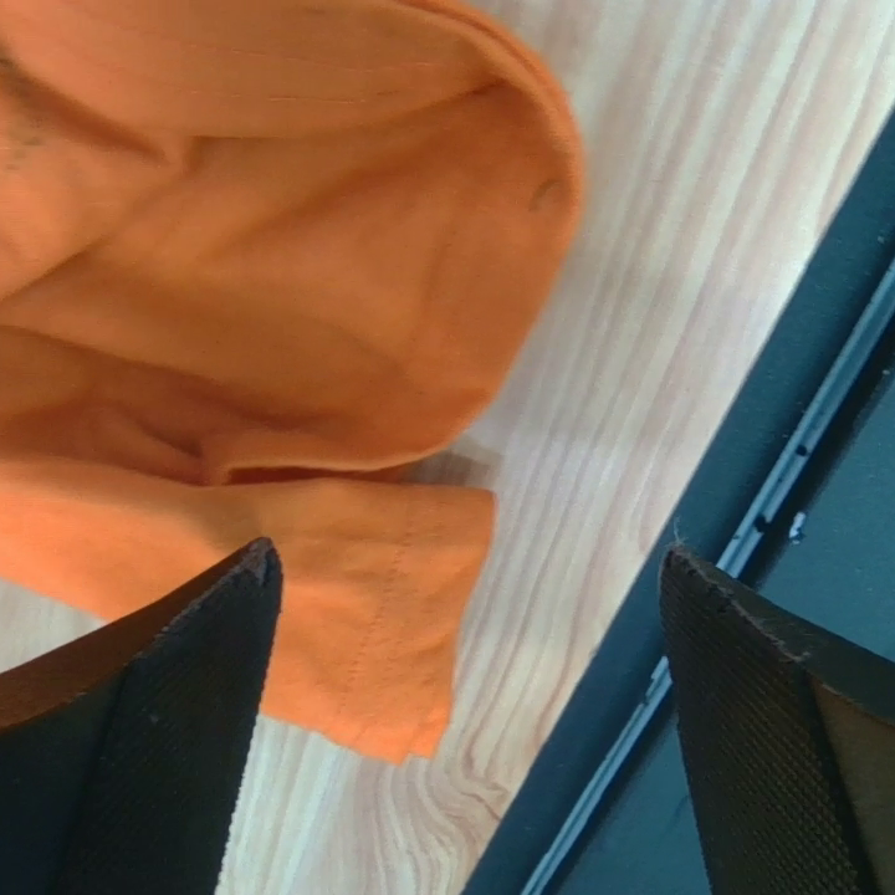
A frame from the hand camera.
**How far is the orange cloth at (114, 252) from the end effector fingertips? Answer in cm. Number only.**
8.4

